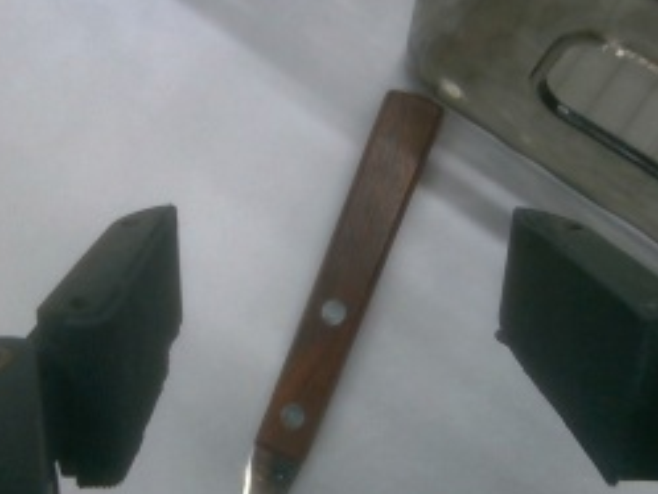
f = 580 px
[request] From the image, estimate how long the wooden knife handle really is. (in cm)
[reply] 9.7
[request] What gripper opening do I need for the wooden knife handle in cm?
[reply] 1.3
